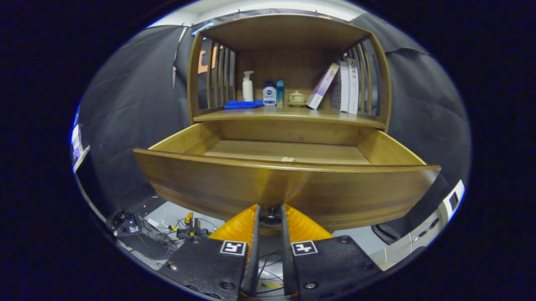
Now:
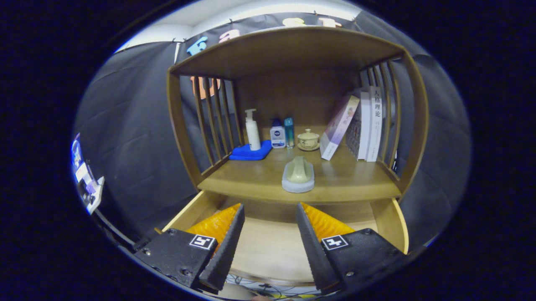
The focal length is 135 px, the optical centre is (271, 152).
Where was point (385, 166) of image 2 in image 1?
[365, 114]
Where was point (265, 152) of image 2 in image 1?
[258, 104]
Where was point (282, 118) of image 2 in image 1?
[274, 81]
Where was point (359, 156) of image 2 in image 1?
[341, 108]
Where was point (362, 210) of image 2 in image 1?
[351, 153]
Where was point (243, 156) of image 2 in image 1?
[237, 105]
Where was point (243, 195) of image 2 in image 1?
[237, 119]
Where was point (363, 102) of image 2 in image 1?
[342, 68]
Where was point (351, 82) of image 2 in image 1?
[335, 61]
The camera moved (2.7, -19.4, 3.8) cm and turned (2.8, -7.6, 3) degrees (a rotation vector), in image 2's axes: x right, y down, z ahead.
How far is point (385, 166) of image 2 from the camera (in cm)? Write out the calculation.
Match in image 1: (365, 114)
Lens distortion: too large to triangulate
Depth ~ 28.5 cm
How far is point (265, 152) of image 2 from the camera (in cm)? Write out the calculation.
Match in image 1: (258, 104)
Lens distortion: too large to triangulate
Depth ~ 49.4 cm
